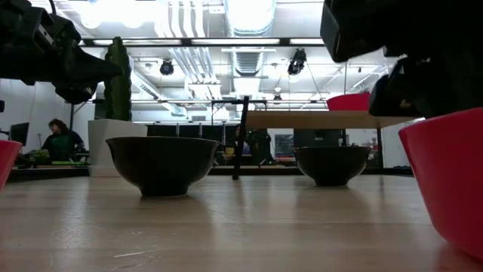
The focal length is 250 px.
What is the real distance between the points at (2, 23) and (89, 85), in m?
0.141
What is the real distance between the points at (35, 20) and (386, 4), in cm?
39.1
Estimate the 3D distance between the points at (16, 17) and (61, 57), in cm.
11.0
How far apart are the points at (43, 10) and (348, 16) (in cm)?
37.2
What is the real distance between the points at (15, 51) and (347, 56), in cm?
45.2
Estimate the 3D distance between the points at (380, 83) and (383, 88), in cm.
0.5
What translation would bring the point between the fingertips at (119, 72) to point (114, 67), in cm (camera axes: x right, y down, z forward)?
-0.6, -0.6, -0.6
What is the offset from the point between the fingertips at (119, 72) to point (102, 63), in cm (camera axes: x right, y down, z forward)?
-2.2, -1.1, -1.2
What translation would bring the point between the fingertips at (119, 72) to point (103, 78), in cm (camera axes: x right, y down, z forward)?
-2.5, 1.3, -0.5
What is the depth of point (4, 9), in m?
0.370
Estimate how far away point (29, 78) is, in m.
0.383
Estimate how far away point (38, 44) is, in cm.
33.9
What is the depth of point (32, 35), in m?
0.305
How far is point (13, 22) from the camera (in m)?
0.381
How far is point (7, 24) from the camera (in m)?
0.374
